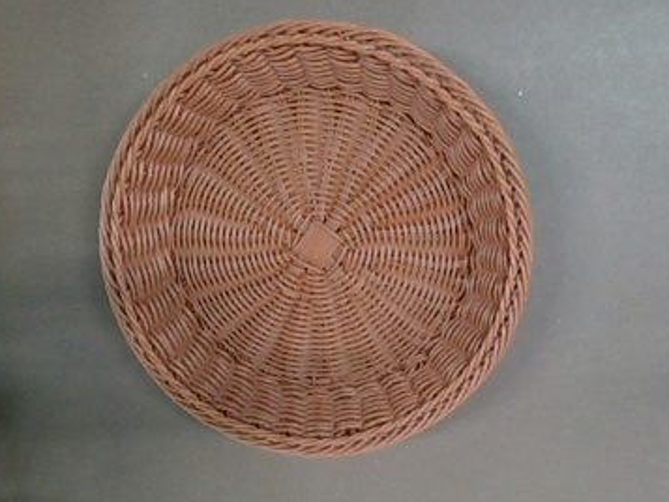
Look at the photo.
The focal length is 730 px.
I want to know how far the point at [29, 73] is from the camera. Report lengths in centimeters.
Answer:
Approx. 54.8 centimeters
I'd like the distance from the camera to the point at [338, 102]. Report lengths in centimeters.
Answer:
Approx. 51.9 centimeters
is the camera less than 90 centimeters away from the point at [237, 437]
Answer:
Yes
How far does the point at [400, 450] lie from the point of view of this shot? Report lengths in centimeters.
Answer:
Approx. 56.0 centimeters
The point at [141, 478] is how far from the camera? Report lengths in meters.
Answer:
Approx. 0.583 meters
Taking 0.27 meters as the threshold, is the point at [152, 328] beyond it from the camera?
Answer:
Yes
